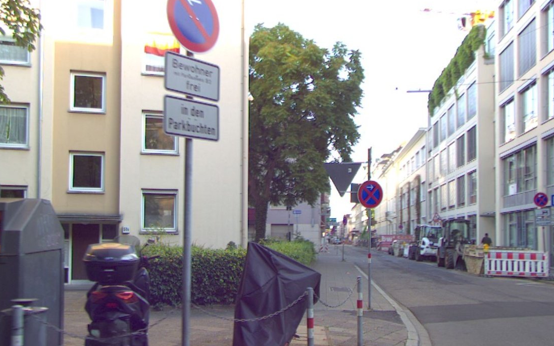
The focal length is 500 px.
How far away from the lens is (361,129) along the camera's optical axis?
104 feet

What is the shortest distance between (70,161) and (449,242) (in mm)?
19950

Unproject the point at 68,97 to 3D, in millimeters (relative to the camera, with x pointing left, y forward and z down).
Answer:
(7526, 17611, -2610)

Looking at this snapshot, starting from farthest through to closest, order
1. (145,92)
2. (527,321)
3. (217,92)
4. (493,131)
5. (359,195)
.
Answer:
1. (493,131)
2. (359,195)
3. (527,321)
4. (217,92)
5. (145,92)

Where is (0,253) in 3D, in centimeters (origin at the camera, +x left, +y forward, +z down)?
(243, 414, 68)

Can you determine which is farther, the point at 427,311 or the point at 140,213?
the point at 140,213

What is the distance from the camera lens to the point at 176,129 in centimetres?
420

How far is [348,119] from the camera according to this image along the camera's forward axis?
92.8 ft

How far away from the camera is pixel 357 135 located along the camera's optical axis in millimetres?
31768

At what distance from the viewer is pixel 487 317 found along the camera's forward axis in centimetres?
939

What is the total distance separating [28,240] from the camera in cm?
459

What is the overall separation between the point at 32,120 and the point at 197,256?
1038 centimetres

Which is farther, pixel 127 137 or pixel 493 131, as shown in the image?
pixel 493 131

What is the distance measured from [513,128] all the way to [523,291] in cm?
1846

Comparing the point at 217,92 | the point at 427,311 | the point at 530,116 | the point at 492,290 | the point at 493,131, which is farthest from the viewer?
the point at 493,131

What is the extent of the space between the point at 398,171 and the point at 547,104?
52.7 metres

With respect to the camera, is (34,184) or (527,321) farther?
(34,184)

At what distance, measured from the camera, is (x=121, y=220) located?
17231 mm

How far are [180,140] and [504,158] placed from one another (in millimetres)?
32502

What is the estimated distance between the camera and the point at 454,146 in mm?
43764

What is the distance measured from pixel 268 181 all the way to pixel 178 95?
2977 cm

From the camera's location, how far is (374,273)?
20.3 meters

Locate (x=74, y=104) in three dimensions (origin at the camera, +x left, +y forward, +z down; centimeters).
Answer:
(860, 2079, -280)
